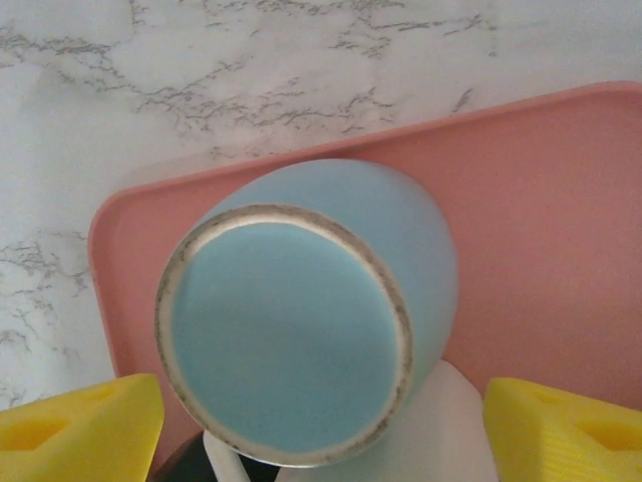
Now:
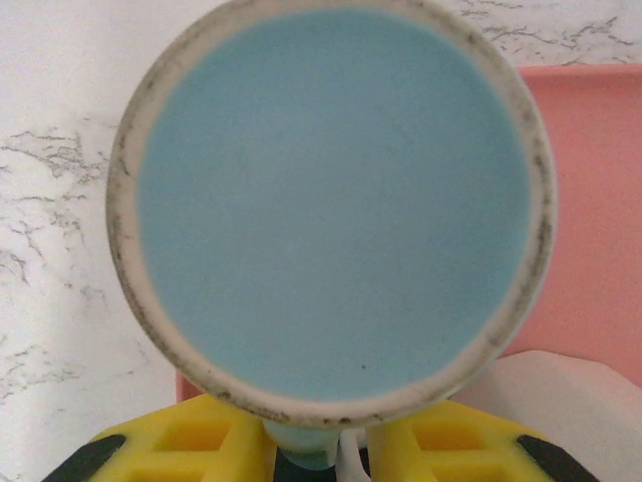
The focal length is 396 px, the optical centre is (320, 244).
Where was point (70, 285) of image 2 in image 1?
[55, 349]
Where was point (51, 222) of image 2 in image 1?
[35, 306]
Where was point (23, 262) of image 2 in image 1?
[24, 337]
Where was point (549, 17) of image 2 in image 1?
[325, 97]
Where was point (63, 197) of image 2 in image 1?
[38, 288]
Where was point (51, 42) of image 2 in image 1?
[7, 182]
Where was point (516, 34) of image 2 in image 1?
[304, 115]
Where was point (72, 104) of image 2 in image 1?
[29, 223]
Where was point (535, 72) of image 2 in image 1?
[315, 147]
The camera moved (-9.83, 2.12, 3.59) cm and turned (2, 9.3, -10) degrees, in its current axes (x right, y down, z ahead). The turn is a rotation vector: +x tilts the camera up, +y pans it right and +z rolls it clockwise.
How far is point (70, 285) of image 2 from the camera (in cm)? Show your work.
Same point in image 1: (55, 349)
Lens distortion: small
With the camera's turn undone = (55, 349) rotated by (-2, -9.3, 10) degrees = (-72, 319)
Disparity in x = -72 − 70 = -142 px
Pixels from centre = -72 − 320 = -392 px
Depth = (focal length × move right − pixels from centre × move ahead) ÷ disparity = (396 × (-9.83) − (-392) × 3.59) ÷ (-142) = (-3892.68 − (-1407.28)) ÷ (-142) = -2485.4 ÷ (-142) = 17.5 cm
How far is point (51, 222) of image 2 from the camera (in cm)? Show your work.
Same point in image 1: (35, 306)
Lens distortion: small
With the camera's turn undone = (35, 306) rotated by (-2, -9.3, 10) degrees = (-87, 266)
Disparity in x = -87 − 51 = -138 px
Pixels from centre = -87 − 320 = -407 px
Depth = (focal length × move right − pixels from centre × move ahead) ÷ disparity = (396 × (-9.83) − (-407) × 3.59) ÷ (-138) = (-3892.68 − (-1461.13)) ÷ (-138) = -2431.55 ÷ (-138) = 17.6 cm
